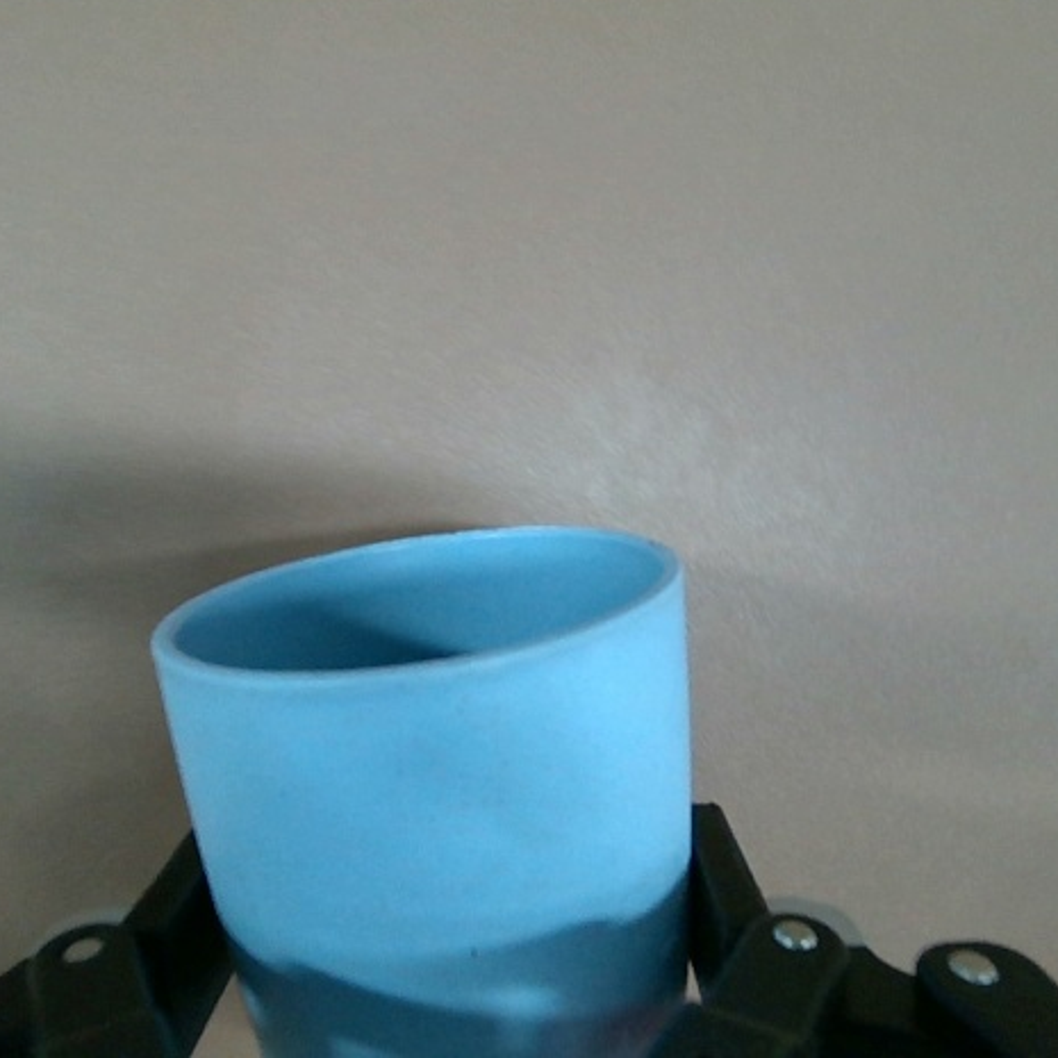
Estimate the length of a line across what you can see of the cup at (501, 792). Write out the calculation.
Real size ~ 6.9 cm
Edge pixels: (185, 792), (688, 792)
Size in the image = 688 - 185 = 503 px
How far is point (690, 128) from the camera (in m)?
0.197
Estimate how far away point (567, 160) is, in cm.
19.4
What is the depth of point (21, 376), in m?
0.182
